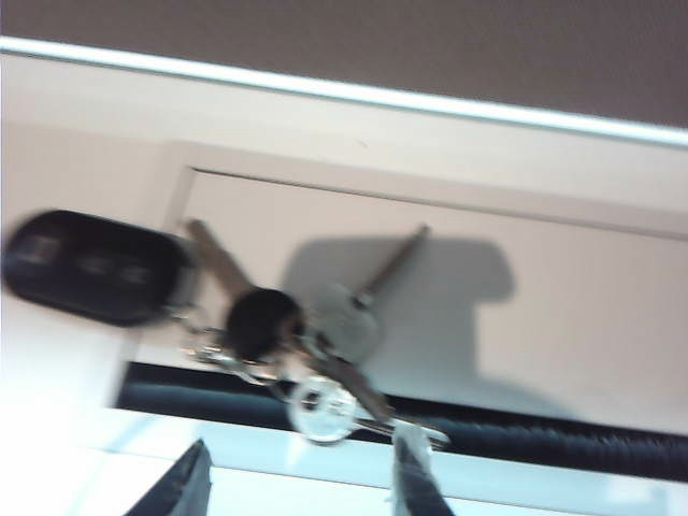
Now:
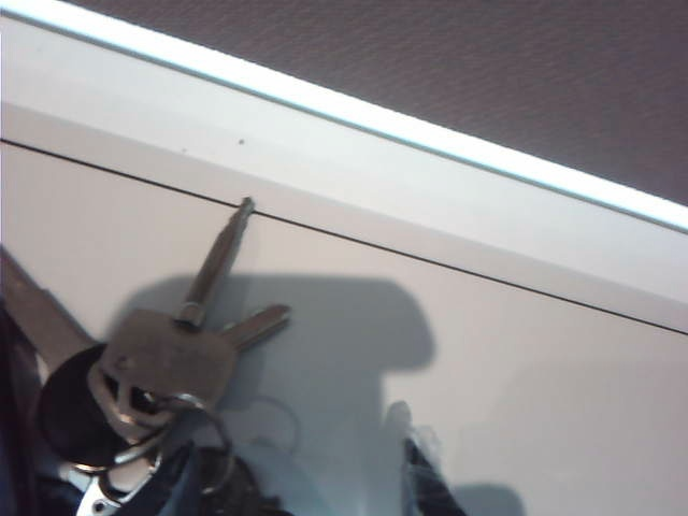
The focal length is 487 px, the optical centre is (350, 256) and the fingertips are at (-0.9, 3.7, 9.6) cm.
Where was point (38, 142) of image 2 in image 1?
[225, 168]
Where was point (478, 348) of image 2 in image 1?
[550, 282]
